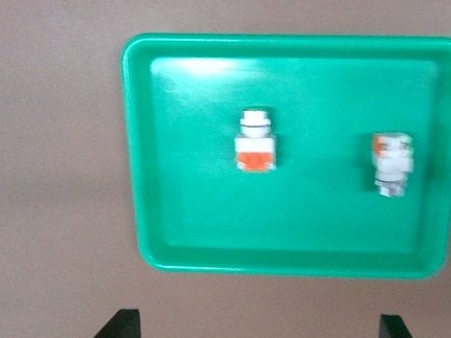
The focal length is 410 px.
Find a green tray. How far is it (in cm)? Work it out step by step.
Location: (303, 223)
Edge pixels: (294, 274), (298, 35)
Apparent size = √((298 − 294)² + (274 − 35)²) = 239 px
Physical size ≈ 25.1 cm
Distance = focal length × physical size ÷ apparent size = 410 × 25.1 ÷ 239 = 43.1 cm
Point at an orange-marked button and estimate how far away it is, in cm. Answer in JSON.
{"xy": [255, 141], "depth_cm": 40.0}
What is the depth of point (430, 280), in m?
0.477
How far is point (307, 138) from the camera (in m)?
0.430
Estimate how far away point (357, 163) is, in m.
0.436
